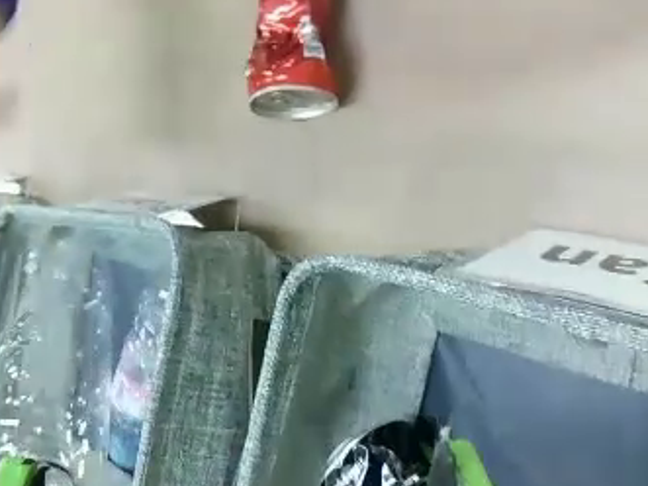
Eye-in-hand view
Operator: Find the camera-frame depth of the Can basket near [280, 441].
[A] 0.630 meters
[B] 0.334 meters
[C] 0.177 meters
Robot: B
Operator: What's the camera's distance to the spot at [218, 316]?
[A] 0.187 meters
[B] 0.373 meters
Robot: B
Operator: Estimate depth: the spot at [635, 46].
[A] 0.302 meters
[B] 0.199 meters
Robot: A
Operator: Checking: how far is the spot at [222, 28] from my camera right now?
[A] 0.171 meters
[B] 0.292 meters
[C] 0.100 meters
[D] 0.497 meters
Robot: D
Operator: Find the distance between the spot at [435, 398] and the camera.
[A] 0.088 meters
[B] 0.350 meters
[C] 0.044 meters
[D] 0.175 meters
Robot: B
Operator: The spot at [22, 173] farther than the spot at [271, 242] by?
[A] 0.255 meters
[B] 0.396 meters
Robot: A
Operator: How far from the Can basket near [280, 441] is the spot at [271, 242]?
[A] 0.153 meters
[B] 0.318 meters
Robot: A
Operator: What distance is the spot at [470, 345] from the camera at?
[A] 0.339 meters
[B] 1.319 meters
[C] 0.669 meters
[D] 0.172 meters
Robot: A
